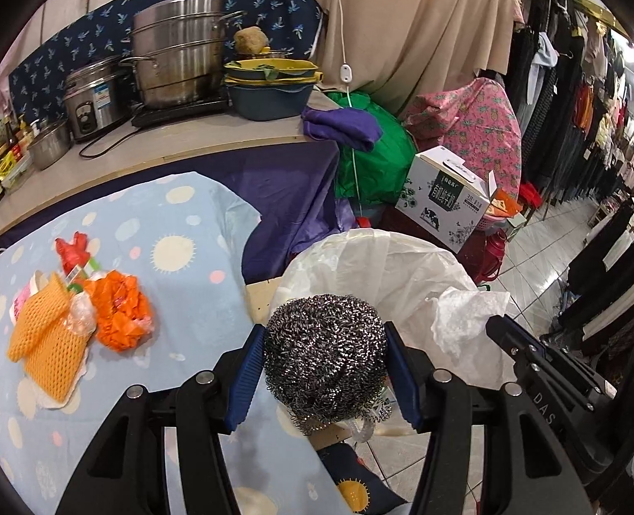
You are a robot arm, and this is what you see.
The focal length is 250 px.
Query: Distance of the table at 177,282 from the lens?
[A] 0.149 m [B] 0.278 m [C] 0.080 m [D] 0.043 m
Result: B
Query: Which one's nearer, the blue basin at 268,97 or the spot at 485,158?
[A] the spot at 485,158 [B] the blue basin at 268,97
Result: B
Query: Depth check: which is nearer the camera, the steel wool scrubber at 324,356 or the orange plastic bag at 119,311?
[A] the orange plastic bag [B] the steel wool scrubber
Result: B
